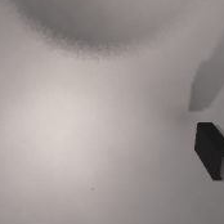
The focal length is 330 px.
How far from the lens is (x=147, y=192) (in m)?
0.18

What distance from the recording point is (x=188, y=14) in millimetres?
142

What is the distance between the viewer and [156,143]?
167mm

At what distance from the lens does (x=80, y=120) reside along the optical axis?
0.520 feet

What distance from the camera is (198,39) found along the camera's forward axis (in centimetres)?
14.7

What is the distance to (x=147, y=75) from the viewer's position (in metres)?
0.15
